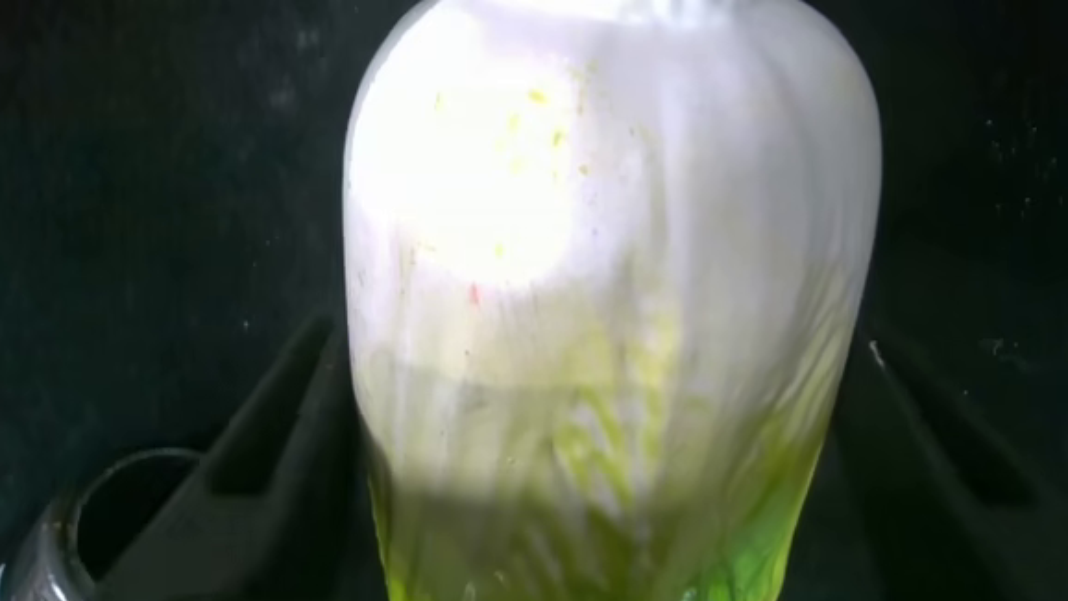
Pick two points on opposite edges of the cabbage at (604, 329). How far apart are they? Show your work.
Actual size ≈ 7.5 cm
Endpoints: (350, 329), (852, 329)
Size in the image = 852 - 350 = 502 px
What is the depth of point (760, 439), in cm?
8.6
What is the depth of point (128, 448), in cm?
15.8
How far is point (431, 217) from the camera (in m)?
0.076
